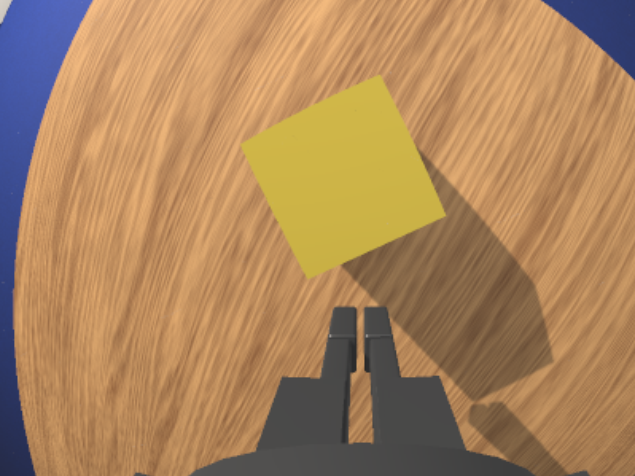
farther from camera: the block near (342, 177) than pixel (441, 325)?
Nope.

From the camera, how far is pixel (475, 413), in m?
0.215

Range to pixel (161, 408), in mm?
250

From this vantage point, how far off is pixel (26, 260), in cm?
24.4

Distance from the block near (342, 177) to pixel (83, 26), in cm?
25.7

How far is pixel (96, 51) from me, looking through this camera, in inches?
7.9

